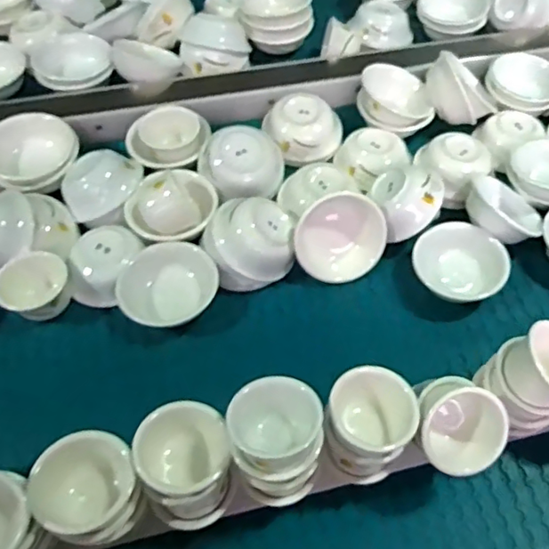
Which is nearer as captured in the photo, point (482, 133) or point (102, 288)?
point (102, 288)

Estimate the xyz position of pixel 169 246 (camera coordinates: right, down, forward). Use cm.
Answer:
(-11.7, -3.2, 66.8)

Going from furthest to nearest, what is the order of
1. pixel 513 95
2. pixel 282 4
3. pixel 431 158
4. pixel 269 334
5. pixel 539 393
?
pixel 282 4 → pixel 513 95 → pixel 431 158 → pixel 269 334 → pixel 539 393

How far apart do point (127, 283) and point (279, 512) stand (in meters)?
0.309

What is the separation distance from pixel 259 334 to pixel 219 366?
5.8cm

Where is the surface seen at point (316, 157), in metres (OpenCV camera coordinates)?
(0.063, -0.165, 0.791)

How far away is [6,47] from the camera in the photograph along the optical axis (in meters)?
0.916

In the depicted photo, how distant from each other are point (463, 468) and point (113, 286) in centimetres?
43.1

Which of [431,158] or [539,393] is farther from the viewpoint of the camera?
[431,158]

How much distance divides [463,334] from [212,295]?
0.299 meters

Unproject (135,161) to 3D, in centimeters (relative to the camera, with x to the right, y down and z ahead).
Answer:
(-17.5, -14.6, 75.7)

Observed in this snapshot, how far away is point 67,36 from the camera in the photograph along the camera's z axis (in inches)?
35.13

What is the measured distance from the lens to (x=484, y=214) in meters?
0.680

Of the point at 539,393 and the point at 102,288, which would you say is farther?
the point at 102,288

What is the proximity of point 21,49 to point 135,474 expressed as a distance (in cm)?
73.0

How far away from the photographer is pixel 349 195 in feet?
2.155

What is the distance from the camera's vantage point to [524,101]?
806 millimetres

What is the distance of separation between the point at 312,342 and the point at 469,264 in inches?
8.58

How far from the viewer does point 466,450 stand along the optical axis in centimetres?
48.6

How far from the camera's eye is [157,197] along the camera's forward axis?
2.323ft

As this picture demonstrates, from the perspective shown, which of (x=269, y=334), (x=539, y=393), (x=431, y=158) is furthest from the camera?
(x=431, y=158)

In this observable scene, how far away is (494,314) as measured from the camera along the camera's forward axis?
65.4cm

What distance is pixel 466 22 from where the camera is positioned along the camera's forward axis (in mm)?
909
